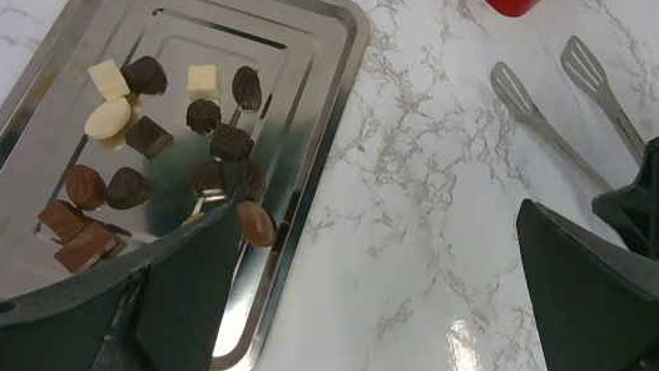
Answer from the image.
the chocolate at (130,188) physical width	3 centimeters.
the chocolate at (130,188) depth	37 centimeters.
